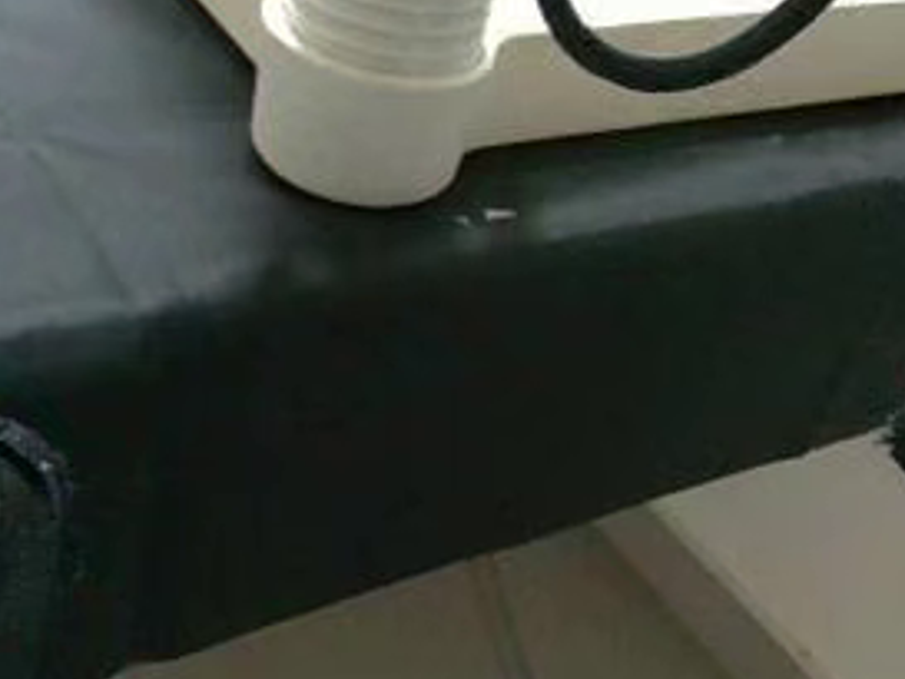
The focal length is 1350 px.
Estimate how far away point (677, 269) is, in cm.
34.0
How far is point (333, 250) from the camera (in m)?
0.291
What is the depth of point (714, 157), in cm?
35.7
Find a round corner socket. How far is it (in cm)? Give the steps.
Pixel: (359, 137)
Endpoints: (256, 74), (465, 149)
Span in pixels = sqrt((465 - 256)^2 + (149 - 74)^2) = 222 px
Real span: about 5.0 cm
Distance from the camera = focal length * real span / span in pixels = 1350 * 5.0 / 222 = 30.4 cm
